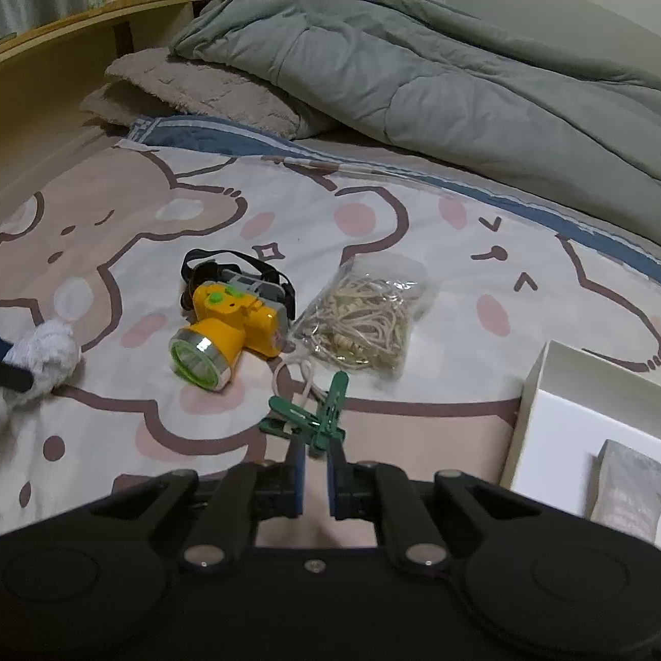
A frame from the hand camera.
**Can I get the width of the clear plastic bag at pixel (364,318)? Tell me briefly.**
Something like 74 mm.

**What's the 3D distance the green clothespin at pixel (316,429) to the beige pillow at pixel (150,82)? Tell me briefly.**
My estimate is 652 mm.

